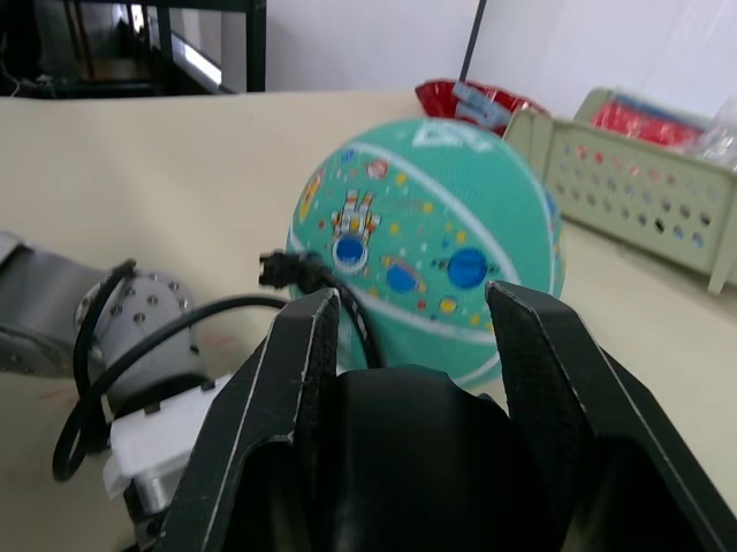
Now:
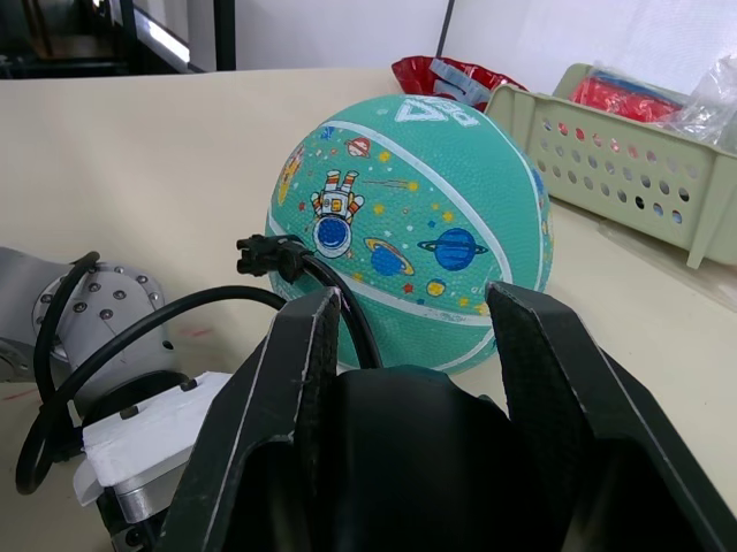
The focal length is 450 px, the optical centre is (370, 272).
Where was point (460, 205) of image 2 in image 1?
[473, 225]
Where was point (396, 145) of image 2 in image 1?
[413, 167]
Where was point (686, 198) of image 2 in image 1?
[707, 222]
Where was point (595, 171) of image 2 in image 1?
[615, 195]
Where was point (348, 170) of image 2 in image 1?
[366, 191]
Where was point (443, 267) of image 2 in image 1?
[456, 285]
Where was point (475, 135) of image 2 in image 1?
[488, 159]
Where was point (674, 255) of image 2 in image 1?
[695, 280]
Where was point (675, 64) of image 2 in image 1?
[699, 89]
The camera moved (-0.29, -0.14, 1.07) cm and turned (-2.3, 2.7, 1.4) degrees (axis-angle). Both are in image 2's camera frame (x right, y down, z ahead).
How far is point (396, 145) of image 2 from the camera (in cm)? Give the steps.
Match in image 1: (413, 167)
Lens distortion: small
Corrected for the turn = (413, 167) rotated by (2.3, -2.7, -1.4) degrees = (389, 147)
Parallax in x = 389 - 396 = -7 px, too small to triangulate
Depth by eye ≈ 21.3 cm
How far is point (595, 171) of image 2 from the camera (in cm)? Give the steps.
Match in image 1: (615, 195)
Lens distortion: small
Corrected for the turn = (615, 195) rotated by (2.3, -2.7, -1.4) degrees = (588, 173)
Parallax in x = 588 - 595 = -7 px, too small to triangulate
Depth by eye ≈ 48.0 cm
